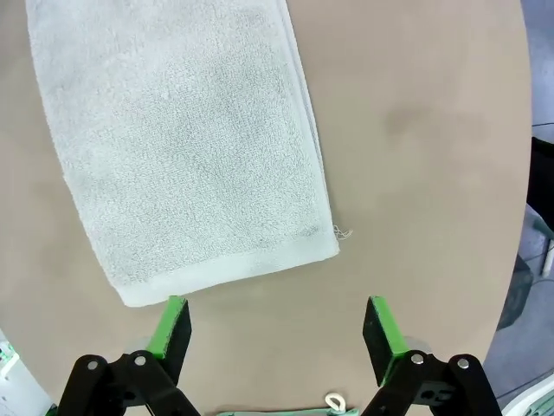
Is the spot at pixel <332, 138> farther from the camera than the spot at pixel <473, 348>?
No
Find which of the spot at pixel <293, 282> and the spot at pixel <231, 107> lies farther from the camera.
The spot at pixel <293, 282>
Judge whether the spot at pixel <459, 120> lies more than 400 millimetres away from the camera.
No
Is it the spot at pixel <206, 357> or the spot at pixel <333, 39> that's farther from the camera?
The spot at pixel <206, 357>
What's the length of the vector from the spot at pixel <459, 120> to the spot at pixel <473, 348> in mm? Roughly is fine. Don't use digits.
Two hundred fifty-three millimetres
